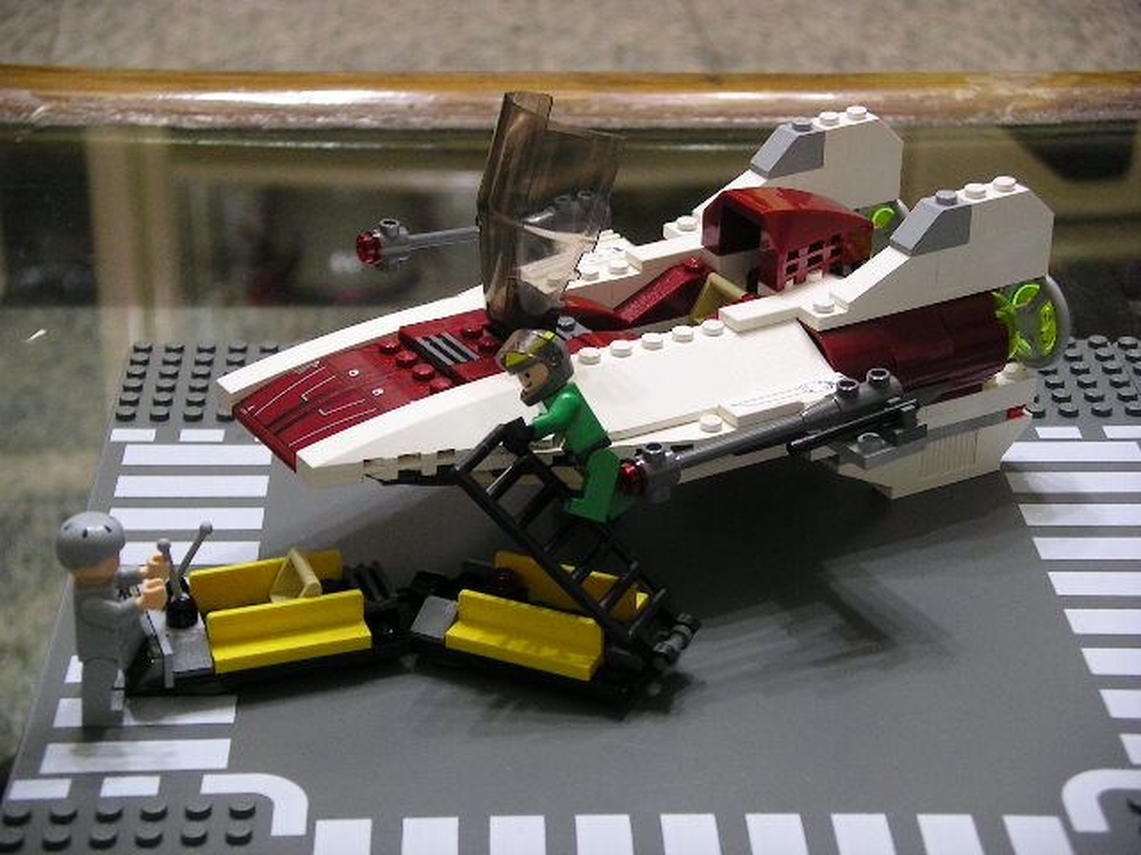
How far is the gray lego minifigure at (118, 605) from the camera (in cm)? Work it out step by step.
Edge pixels: (86, 511), (118, 723)
Physical size ≈ 4.2 cm
Apparent size = √((118 - 86)² + (723 - 511)²) = 214 px
Focal length ≈ 2770 px
Depth = focal length × physical size / apparent size = 2770 × 4.2 / 214 = 54.4 cm
